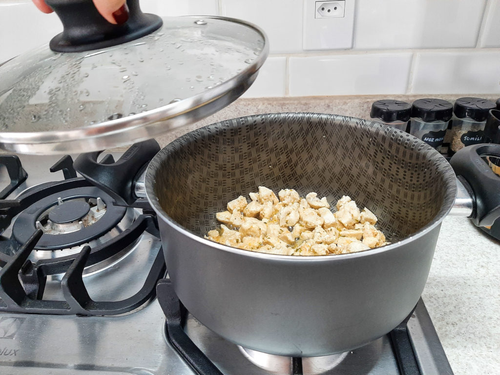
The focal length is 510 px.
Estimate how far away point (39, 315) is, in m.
0.451
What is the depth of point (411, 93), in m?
0.616
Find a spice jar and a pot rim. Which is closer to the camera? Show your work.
Spice jar: at (469, 122), depth ~ 57.2 cm
Pot rim: at (332, 257), depth ~ 33.5 cm
Compare the depths: 33.5 < 57.2
Closer to the camera: pot rim
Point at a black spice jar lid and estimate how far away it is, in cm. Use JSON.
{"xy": [432, 109], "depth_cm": 55.9}
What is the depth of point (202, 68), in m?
0.378
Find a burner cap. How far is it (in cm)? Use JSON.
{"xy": [69, 212], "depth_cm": 52.0}
